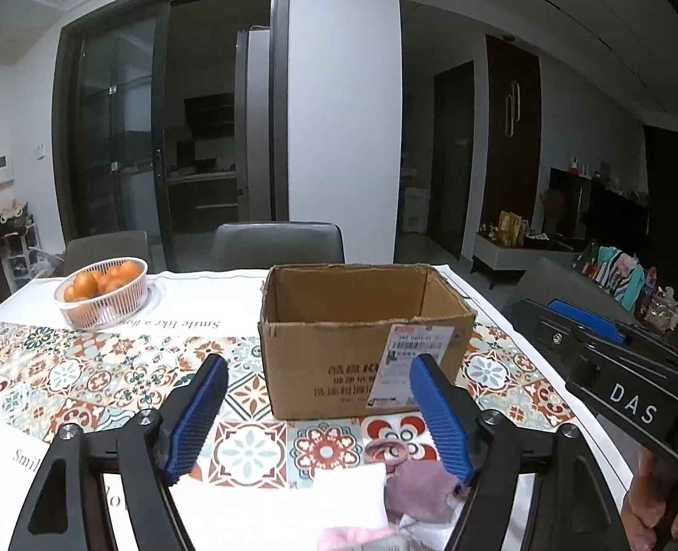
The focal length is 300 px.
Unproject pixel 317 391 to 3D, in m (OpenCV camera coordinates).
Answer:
(-0.023, 0.131, 0.318)

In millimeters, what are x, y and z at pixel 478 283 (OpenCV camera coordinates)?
(1235, 64, 2422)

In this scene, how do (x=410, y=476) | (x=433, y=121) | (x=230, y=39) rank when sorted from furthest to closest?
(x=433, y=121) → (x=230, y=39) → (x=410, y=476)

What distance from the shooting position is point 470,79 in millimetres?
2241

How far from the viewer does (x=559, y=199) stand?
84.46 inches

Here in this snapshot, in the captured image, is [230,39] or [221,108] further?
[221,108]

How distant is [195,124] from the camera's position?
3012mm

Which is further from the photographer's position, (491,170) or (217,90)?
(217,90)

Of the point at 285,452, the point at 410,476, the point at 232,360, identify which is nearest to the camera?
the point at 410,476

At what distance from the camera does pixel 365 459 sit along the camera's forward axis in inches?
10.85

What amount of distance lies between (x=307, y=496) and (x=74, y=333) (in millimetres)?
576

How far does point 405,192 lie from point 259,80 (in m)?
2.535

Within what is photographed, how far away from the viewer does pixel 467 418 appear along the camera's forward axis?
8.0 centimetres

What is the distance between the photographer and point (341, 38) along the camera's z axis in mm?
1164

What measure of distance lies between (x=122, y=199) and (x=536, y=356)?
2.064m

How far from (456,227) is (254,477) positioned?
314.8 centimetres

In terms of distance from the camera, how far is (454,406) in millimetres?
86

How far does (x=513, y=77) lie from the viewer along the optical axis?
6.294 ft

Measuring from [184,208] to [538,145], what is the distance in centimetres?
391.2

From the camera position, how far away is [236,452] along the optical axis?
0.941ft

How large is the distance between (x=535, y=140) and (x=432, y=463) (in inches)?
118.82

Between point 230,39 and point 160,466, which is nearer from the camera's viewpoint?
point 160,466

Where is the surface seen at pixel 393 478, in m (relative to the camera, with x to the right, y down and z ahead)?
(0.063, 0.217, 0.263)
